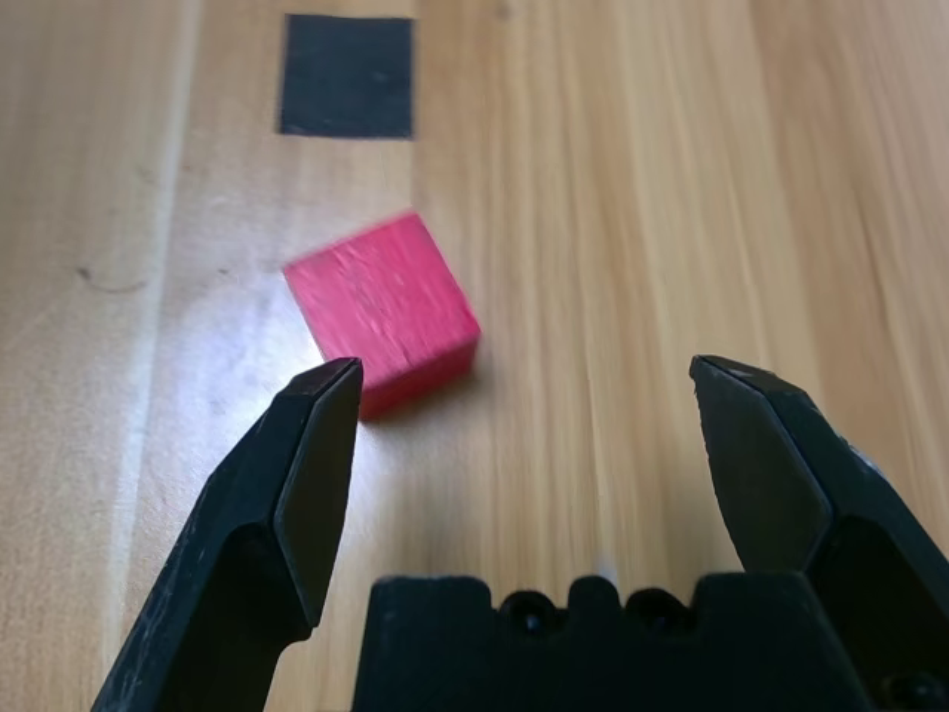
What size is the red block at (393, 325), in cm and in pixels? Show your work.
Real size ≈ 4.8 cm
Edges: (350, 238), (427, 392)
Size in pixels = √((427 - 350)² + (392 - 238)²) = 172 px
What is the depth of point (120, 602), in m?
0.153
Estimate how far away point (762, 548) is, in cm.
9.4
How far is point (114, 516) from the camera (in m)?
0.159
